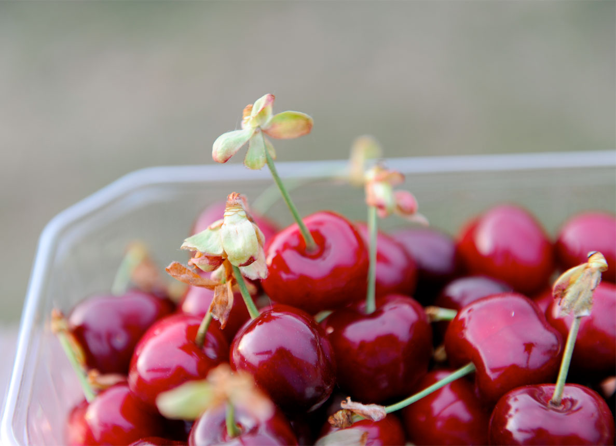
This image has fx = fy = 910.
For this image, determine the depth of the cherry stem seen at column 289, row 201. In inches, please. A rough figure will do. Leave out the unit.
8

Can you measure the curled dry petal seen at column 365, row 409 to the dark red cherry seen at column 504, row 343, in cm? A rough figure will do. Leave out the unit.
4

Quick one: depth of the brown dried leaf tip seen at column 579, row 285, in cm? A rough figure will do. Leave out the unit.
19

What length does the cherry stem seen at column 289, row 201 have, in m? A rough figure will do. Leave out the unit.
0.03

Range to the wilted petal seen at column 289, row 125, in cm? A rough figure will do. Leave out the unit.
19

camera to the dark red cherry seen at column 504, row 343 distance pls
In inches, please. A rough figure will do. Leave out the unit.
8

